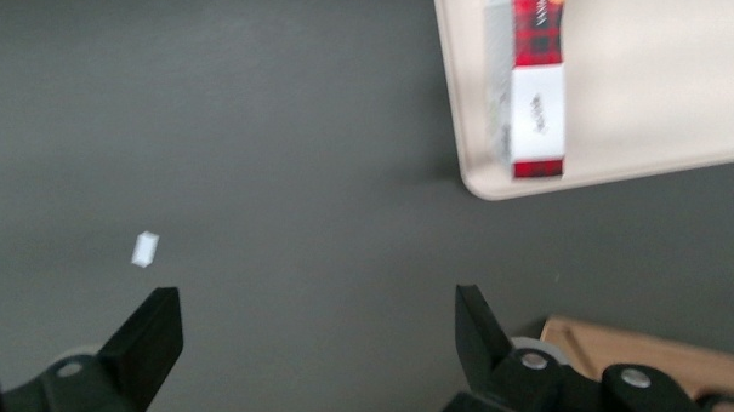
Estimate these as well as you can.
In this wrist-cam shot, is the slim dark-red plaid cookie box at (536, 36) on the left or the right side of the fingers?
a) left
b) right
b
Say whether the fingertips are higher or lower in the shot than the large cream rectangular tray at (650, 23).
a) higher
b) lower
b
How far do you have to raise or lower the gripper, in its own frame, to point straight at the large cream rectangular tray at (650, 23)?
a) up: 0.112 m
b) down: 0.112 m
a
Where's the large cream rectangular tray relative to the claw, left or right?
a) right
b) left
a
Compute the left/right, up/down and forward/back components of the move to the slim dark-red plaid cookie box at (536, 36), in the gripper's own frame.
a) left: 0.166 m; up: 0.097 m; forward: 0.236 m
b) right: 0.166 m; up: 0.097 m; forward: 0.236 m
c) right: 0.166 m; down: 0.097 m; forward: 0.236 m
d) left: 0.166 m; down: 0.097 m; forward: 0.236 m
b
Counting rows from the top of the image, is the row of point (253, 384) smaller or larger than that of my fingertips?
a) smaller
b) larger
b
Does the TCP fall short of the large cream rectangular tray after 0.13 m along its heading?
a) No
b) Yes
b
